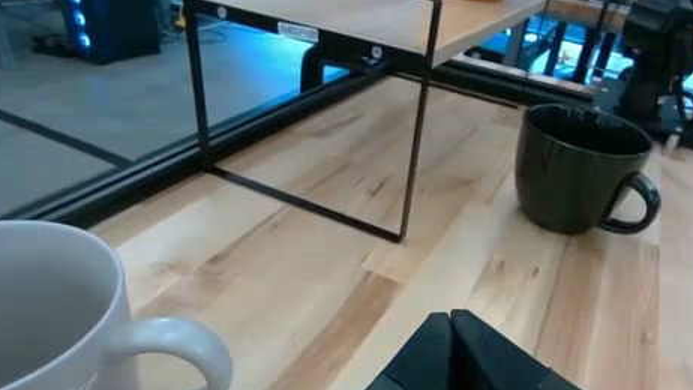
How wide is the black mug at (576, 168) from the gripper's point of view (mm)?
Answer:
about 100 mm
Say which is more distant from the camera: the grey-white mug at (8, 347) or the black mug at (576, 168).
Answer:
the black mug
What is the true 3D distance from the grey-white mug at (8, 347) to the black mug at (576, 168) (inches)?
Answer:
about 14.8 in
